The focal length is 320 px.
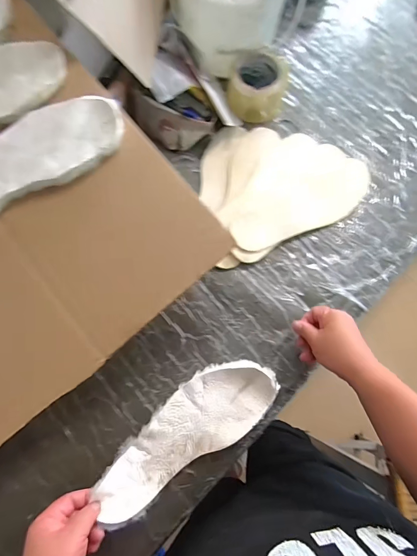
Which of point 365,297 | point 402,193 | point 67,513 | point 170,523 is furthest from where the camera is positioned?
point 402,193

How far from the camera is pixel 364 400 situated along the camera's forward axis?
1.262ft

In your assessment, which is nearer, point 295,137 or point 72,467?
point 72,467

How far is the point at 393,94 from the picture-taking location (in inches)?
24.82

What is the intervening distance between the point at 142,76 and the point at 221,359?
0.451 m

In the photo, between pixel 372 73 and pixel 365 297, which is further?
pixel 372 73

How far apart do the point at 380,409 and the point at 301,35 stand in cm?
72.8

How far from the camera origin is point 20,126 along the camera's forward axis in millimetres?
416

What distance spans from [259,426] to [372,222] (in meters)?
0.391

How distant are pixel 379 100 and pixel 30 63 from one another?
61.1cm

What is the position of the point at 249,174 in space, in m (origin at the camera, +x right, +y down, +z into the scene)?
(0.072, -0.180, 0.559)

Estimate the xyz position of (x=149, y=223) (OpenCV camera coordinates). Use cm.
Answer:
(-7.6, -6.9, 40.9)

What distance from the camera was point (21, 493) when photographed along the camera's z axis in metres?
0.435

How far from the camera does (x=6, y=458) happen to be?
17.26 inches

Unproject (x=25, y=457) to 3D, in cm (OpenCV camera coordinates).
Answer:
(-25.2, 24.7, 44.3)

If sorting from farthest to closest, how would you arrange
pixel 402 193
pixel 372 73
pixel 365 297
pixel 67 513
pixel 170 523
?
1. pixel 372 73
2. pixel 402 193
3. pixel 365 297
4. pixel 170 523
5. pixel 67 513

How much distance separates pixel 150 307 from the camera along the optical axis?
0.397 metres

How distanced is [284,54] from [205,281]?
50.0 cm

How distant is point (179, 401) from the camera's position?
45.1 cm

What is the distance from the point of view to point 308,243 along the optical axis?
54.5cm

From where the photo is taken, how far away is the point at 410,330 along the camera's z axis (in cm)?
168.1

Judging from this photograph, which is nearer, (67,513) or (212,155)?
(67,513)

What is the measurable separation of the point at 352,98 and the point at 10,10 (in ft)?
1.913
